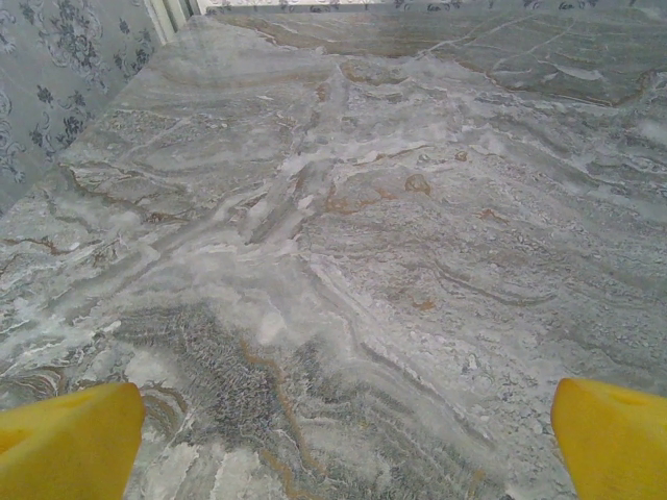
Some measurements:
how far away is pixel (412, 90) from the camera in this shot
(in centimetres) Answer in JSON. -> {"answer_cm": 28}
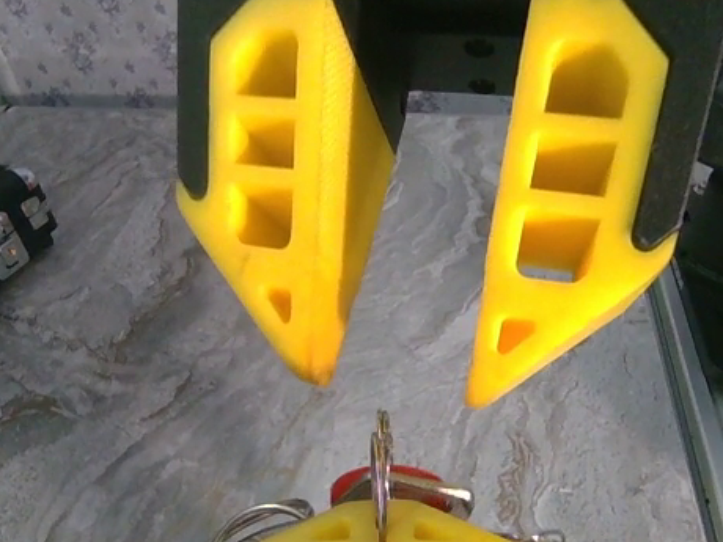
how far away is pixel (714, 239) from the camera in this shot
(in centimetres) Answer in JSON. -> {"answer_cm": 36}
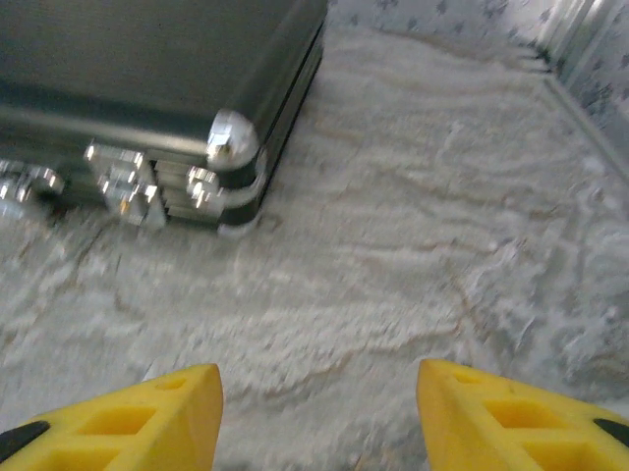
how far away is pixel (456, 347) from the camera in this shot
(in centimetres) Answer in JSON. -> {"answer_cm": 17}
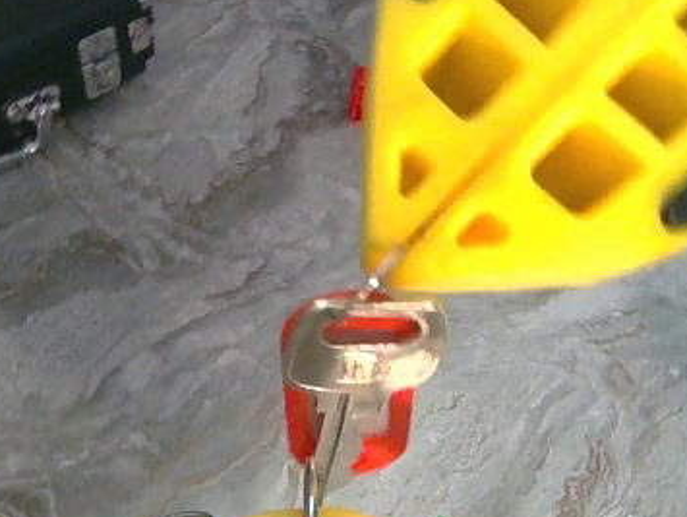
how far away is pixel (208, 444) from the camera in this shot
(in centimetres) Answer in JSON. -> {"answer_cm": 33}
